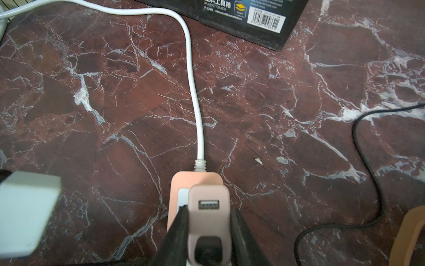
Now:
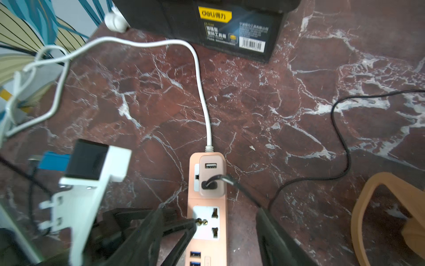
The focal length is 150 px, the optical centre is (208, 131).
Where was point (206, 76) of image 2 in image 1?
[199, 60]
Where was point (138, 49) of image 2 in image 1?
[108, 16]
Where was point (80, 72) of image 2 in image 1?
[22, 39]
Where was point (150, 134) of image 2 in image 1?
[117, 134]
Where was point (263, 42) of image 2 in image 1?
[282, 18]
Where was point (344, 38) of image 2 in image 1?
[372, 28]
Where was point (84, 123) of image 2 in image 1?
[20, 111]
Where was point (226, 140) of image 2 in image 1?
[224, 149]
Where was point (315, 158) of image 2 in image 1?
[340, 179]
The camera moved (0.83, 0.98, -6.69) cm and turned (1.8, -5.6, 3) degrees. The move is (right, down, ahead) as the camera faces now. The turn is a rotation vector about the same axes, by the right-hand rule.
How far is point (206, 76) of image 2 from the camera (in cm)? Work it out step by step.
In image 1: (199, 60)
Lens distortion: small, but non-square pixels can throw off triangulation
Depth by eye ≈ 28.3 cm
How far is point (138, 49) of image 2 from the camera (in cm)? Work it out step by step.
In image 1: (108, 16)
Lens distortion: small, but non-square pixels can throw off triangulation
Depth by eye ≈ 33.8 cm
